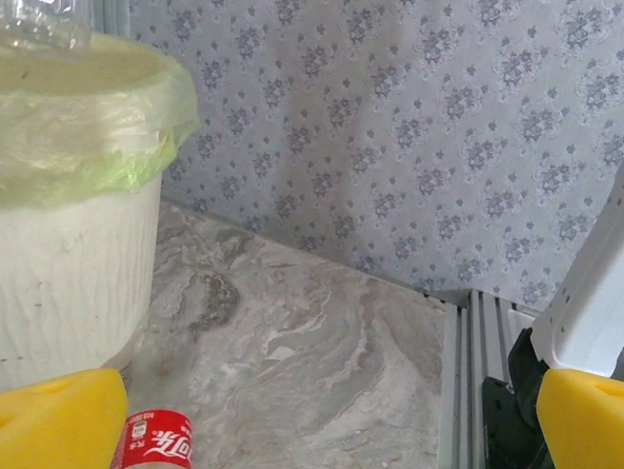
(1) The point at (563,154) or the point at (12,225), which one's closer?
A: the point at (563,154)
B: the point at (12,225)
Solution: B
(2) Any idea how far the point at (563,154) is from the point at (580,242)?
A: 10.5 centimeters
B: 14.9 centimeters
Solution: B
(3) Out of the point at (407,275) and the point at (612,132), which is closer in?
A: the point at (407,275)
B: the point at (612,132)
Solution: B
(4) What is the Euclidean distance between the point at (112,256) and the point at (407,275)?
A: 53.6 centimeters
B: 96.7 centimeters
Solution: A
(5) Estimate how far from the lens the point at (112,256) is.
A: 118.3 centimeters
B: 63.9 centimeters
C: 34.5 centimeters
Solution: C
